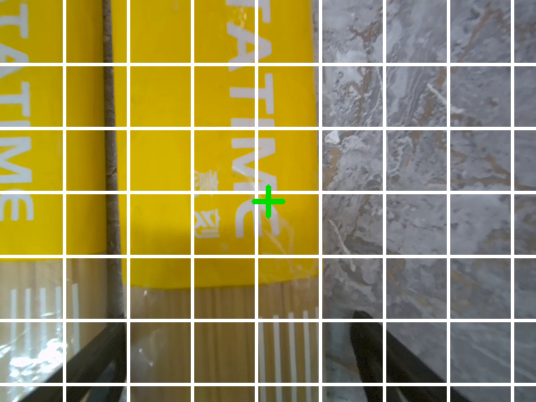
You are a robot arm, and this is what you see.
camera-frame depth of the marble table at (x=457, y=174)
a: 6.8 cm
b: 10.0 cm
b
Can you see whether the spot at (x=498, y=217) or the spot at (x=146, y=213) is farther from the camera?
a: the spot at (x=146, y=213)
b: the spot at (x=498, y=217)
b
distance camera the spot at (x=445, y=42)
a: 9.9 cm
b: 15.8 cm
a
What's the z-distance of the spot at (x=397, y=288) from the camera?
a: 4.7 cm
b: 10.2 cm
b
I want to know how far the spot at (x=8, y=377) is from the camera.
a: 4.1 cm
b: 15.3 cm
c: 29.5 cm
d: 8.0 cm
d
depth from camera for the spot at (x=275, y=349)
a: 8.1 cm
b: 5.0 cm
a
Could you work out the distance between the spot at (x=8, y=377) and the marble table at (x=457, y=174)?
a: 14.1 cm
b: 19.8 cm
b
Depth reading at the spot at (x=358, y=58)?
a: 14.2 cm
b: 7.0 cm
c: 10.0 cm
c
